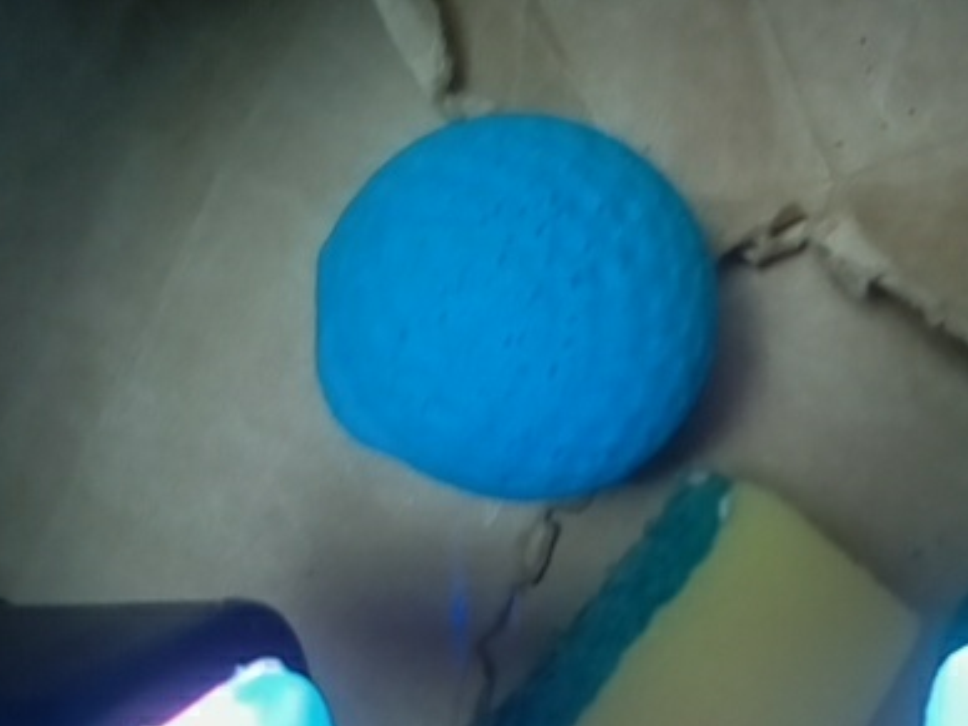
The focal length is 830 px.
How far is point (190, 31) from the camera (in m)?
0.111
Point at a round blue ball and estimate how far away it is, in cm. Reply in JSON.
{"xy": [520, 275], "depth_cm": 7.8}
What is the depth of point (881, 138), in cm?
10.9
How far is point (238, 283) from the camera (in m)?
0.110
